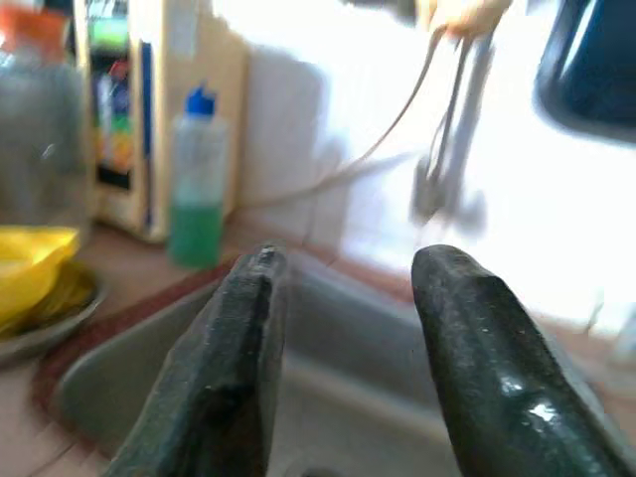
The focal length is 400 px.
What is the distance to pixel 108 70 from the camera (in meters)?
0.452

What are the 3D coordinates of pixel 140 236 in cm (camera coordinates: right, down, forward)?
(-23.5, 0.1, 52.6)

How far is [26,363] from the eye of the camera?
291 millimetres

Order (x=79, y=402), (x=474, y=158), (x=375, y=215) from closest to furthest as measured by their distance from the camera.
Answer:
(x=79, y=402), (x=474, y=158), (x=375, y=215)

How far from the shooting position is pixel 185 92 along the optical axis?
449 mm

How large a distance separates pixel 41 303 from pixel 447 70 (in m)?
0.480

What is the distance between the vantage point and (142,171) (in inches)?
18.33

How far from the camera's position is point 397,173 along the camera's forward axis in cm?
52.5

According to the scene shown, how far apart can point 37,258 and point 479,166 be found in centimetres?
46.5

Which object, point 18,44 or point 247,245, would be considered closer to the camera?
point 18,44

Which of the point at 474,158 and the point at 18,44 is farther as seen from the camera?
the point at 474,158

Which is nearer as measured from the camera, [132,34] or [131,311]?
[131,311]

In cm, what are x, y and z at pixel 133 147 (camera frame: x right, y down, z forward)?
(-21.5, -10.2, 46.2)

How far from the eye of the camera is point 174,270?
0.458 metres

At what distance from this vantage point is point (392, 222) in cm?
54.2

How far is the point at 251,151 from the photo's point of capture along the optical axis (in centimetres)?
60.9

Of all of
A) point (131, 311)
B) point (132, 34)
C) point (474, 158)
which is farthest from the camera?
point (474, 158)

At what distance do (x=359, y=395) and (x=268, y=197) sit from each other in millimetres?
308

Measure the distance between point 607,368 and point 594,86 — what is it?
0.280m

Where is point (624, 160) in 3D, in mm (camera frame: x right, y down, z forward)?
(329, -80, 426)

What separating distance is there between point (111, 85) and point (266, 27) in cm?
22.9

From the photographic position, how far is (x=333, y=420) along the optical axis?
18.92 inches

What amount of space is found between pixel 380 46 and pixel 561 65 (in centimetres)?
20.5
